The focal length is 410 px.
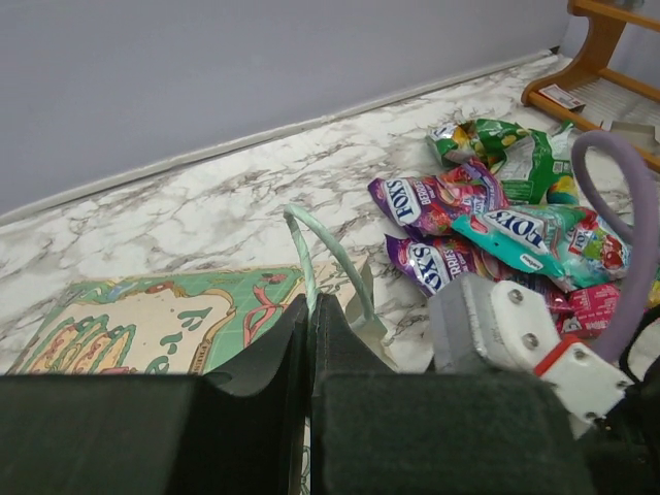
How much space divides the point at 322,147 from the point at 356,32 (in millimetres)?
195

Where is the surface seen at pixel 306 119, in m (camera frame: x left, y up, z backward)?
(0.048, 0.236, -0.713)

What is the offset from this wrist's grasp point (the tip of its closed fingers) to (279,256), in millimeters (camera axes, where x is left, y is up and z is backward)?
(58, 15, -343)

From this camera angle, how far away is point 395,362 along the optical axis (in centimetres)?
39.2

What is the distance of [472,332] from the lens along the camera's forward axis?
14.0 cm

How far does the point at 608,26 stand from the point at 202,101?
65.5 cm

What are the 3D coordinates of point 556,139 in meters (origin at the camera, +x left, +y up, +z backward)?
(-0.266, 0.135, -0.478)

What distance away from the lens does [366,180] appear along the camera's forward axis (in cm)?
57.9

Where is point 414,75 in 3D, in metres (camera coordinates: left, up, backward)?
(-0.150, 0.331, -0.751)

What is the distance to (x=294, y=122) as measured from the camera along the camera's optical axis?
707 mm

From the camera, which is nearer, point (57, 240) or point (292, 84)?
point (57, 240)

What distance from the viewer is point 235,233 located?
0.52 m

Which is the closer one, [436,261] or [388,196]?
[436,261]

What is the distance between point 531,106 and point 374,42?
290 mm

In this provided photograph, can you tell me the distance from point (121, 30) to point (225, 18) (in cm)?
13.5

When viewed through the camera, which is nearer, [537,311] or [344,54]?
[537,311]

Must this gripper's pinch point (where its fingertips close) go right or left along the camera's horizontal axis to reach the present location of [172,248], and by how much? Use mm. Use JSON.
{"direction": "left", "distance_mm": 198}

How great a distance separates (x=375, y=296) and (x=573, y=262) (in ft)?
0.67

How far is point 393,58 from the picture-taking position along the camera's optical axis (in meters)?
0.71

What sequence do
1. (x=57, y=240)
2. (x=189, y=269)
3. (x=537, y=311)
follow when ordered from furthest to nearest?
(x=57, y=240) > (x=189, y=269) > (x=537, y=311)

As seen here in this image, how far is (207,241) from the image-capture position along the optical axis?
51.6cm

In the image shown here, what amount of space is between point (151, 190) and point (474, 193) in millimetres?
455

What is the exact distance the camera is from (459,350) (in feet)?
0.47

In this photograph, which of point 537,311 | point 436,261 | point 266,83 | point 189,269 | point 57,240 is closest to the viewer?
point 537,311

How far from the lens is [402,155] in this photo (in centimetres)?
61.7

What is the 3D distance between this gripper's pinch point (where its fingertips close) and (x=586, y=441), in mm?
142

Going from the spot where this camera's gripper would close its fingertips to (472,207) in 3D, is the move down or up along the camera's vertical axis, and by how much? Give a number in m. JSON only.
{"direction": "up", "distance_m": 0.071}
